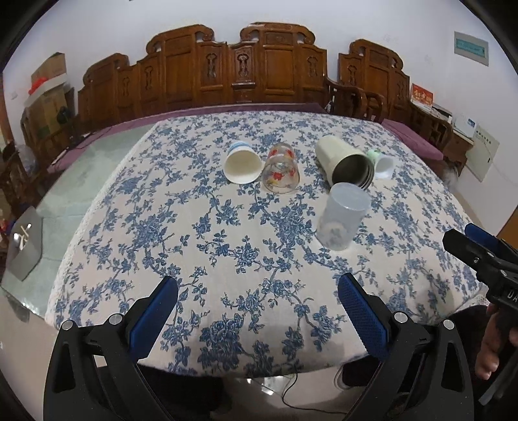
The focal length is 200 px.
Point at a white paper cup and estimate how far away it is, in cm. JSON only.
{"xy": [243, 164], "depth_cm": 35.5}
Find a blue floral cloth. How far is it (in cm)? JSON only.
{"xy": [258, 307], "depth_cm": 21.8}
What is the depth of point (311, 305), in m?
0.218
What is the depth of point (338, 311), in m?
0.211
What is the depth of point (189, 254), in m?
0.266
